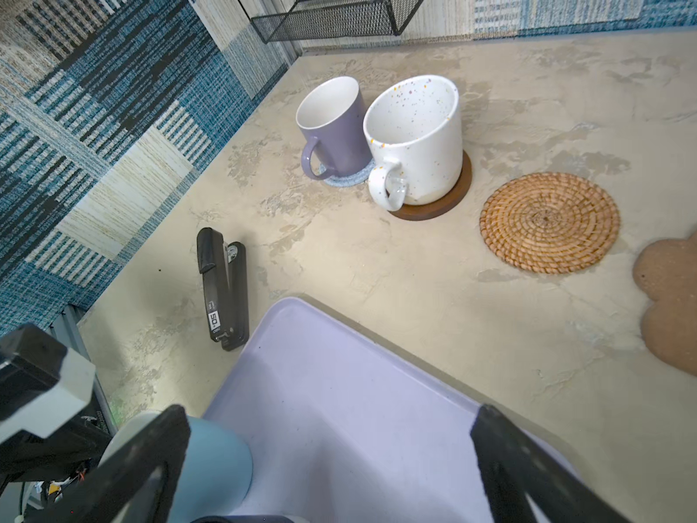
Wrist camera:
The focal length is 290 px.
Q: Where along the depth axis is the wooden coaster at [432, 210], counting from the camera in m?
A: 0.333 m.
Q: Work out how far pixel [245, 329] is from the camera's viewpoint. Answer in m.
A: 0.357 m.
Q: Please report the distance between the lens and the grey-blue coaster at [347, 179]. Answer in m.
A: 0.416 m.
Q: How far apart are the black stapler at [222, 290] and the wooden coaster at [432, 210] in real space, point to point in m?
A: 0.266 m.
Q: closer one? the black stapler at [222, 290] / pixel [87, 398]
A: Pixel [87, 398].
